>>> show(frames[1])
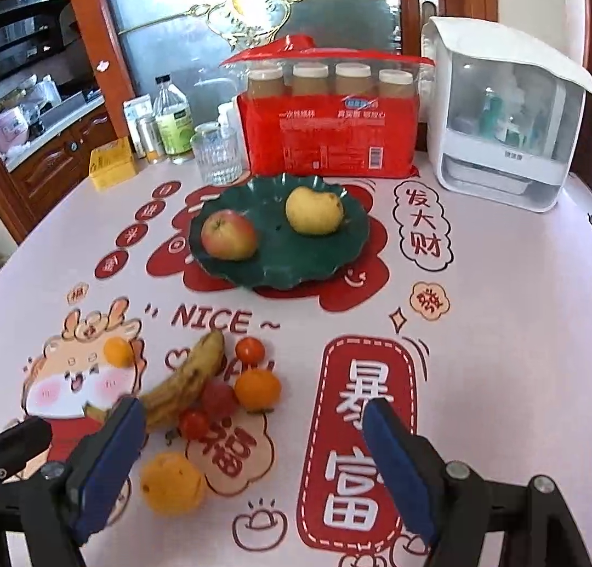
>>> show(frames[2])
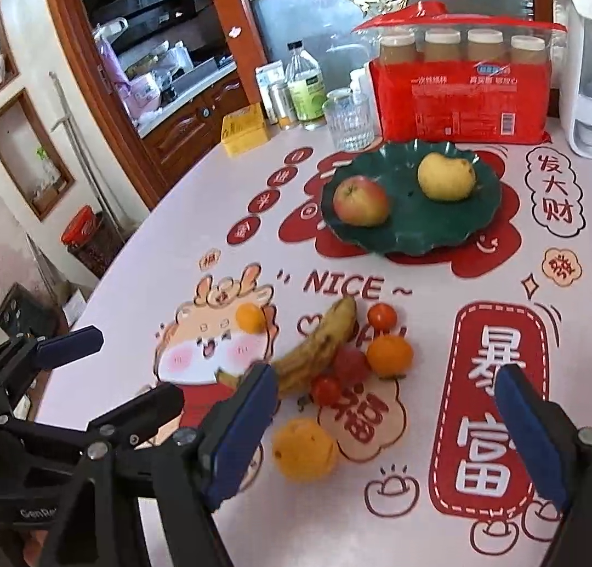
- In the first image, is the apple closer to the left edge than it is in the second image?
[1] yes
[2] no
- [1] yes
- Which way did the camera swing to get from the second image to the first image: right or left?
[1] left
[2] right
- [2] right
